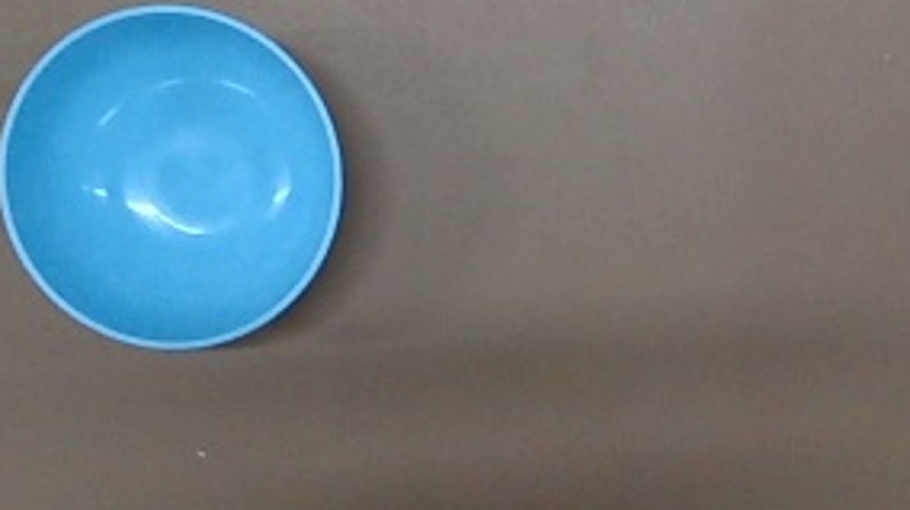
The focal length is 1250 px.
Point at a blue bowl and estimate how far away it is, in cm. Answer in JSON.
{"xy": [171, 145], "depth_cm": 51.8}
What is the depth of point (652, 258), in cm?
54.0
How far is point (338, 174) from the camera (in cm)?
48.7
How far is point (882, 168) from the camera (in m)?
0.538
